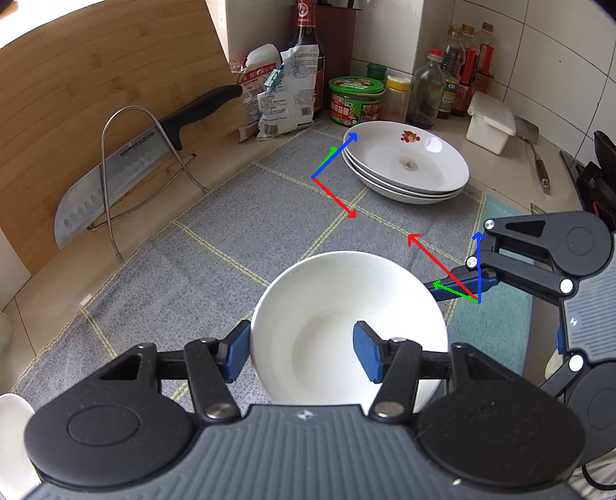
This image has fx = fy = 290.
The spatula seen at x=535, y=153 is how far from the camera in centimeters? 50.1
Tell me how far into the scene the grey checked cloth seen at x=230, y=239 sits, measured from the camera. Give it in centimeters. 30.6
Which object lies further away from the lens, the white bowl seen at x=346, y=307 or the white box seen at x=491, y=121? white box
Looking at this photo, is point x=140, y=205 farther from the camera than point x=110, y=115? Yes.
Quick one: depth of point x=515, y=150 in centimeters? 52.0
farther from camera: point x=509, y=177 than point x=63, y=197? Yes.
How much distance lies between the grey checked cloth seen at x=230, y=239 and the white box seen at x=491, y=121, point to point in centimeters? 52.9
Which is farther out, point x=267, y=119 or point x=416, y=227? point x=267, y=119
